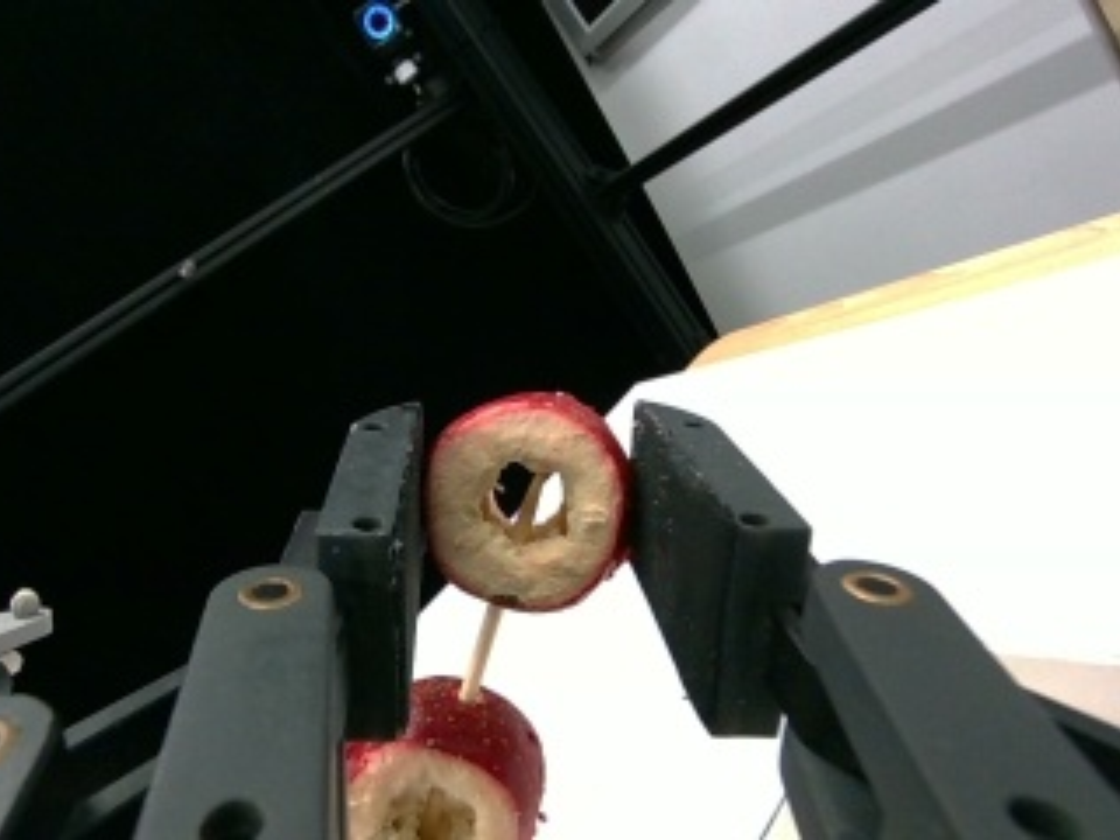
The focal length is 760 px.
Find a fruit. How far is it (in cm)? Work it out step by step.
Position in the image: (530, 565)
Edge pixels: (428, 502), (624, 502)
Span in pixels = 624 - 428 = 196 px
Real span ≈ 2.5 cm
Distance = focal length · real span / span in pixels = 760 · 2.5 / 196 = 9.7 cm
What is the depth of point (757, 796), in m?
0.221
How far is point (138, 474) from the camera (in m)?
1.250
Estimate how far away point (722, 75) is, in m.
1.539
